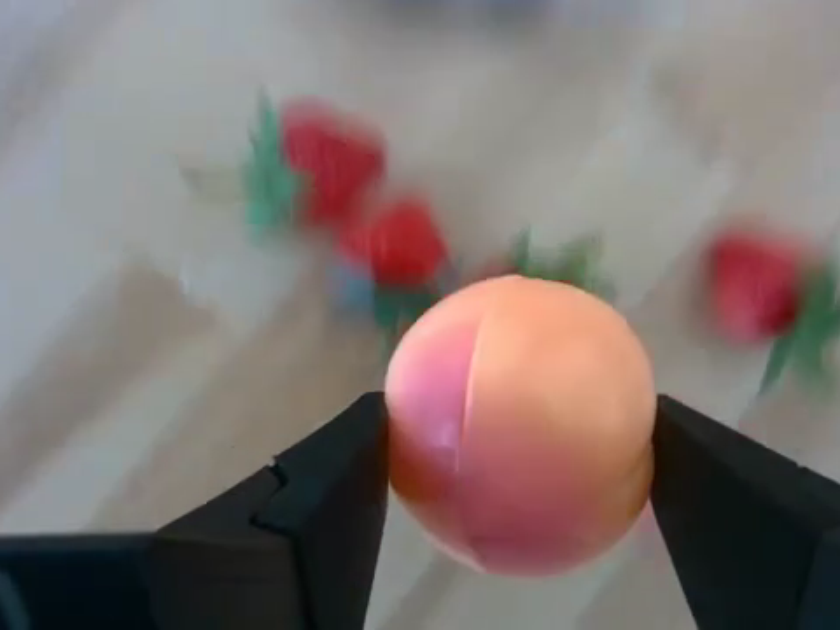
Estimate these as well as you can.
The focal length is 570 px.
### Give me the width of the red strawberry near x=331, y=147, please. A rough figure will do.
3 centimetres

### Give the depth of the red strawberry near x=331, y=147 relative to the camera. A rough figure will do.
17 centimetres

